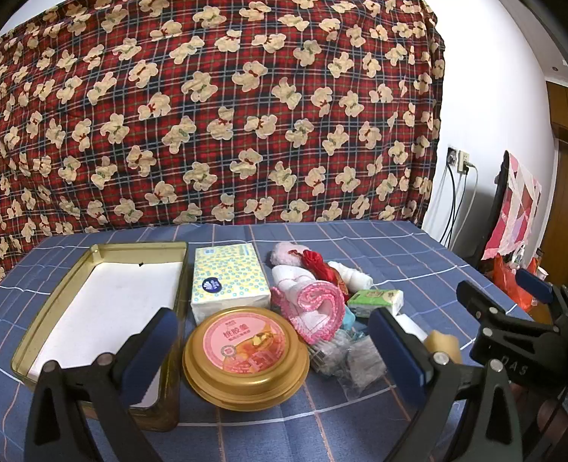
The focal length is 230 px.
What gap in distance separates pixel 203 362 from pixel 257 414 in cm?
7.4

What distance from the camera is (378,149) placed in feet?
1.924

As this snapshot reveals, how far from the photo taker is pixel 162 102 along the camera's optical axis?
0.388 metres

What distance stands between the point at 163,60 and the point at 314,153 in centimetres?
43.5

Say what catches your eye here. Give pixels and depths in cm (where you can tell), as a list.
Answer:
- pink-trimmed rolled towel (313,310): 21.0 cm
- bear-print plaid blanket (203,106): 42.1 cm
- tissue pack (228,280): 26.7 cm
- open gold tin box (53,299)
- round gold tin (245,357): 17.0 cm

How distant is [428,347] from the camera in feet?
0.616

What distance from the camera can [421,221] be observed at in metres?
0.724

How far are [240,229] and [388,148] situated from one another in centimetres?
48.9

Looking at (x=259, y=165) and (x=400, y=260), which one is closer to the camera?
(x=400, y=260)

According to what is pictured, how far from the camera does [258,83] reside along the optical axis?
434 mm

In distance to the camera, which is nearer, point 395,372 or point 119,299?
point 395,372

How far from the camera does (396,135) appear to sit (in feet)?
1.967

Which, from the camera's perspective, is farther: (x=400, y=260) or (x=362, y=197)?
(x=362, y=197)

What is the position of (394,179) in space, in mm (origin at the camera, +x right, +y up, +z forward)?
(342, 161, 643)

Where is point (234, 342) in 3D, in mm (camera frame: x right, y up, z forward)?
(-44, -99, 185)

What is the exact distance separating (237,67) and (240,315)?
18.92 inches

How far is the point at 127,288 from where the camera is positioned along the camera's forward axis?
289 millimetres

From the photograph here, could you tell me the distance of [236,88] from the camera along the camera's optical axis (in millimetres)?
425
